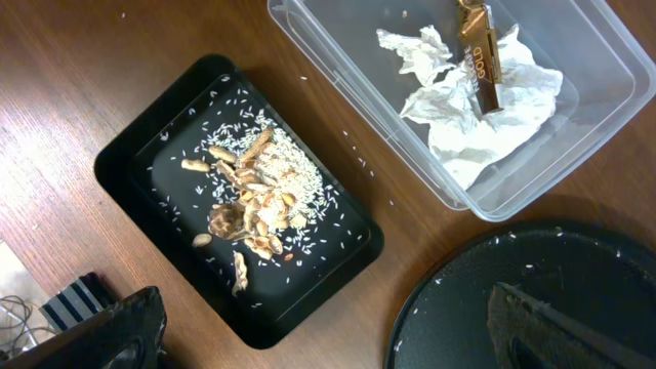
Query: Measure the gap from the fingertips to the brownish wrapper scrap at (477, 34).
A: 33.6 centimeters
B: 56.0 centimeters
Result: A: 33.6 centimeters
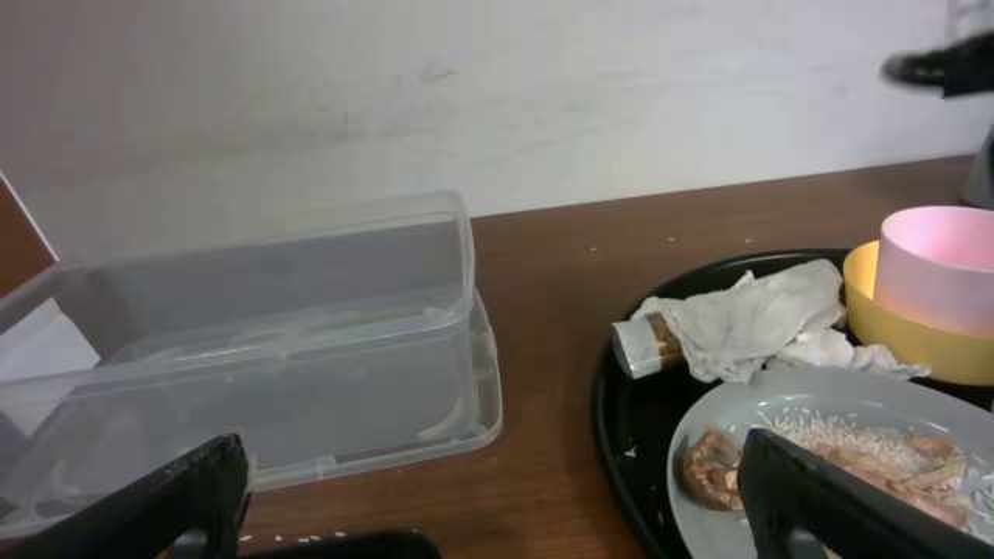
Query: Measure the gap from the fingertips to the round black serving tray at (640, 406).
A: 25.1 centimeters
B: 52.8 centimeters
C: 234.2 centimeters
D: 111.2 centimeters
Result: A: 25.1 centimeters
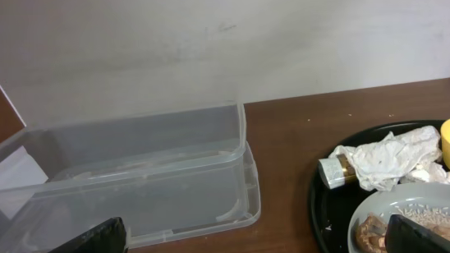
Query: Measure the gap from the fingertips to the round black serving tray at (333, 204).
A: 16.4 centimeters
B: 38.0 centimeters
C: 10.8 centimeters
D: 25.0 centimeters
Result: D: 25.0 centimeters
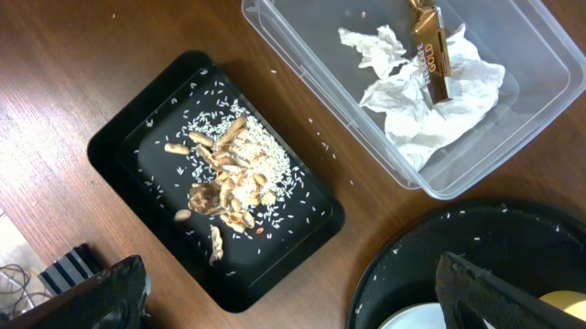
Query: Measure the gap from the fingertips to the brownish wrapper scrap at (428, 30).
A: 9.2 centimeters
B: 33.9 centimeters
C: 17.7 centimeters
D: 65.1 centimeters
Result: B: 33.9 centimeters
